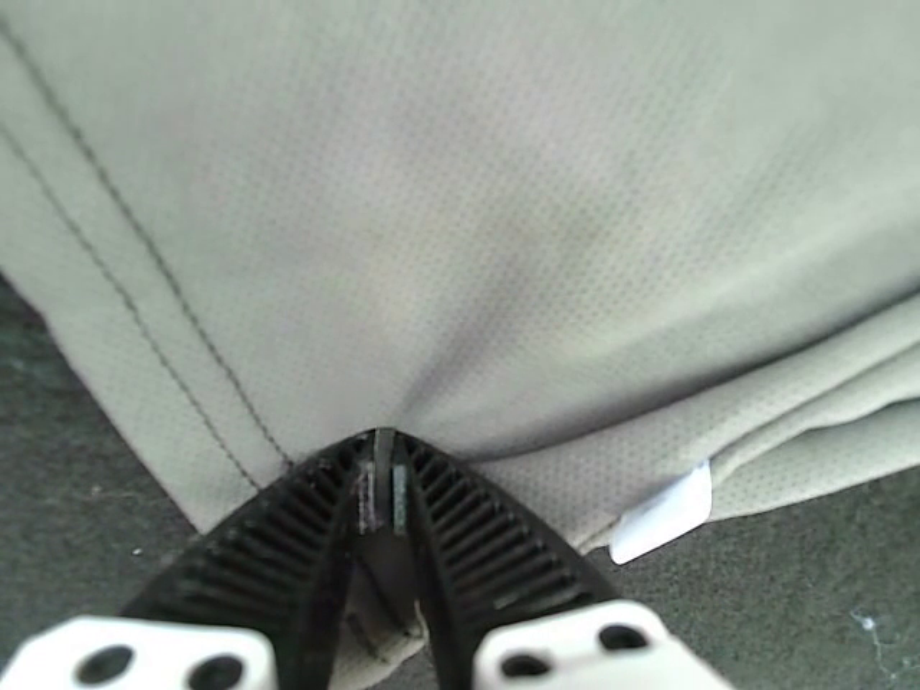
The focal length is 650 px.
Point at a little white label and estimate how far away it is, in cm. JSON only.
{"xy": [664, 512], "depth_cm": 16.4}
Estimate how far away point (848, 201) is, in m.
0.143
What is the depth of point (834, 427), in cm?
17.0
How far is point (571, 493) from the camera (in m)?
0.163
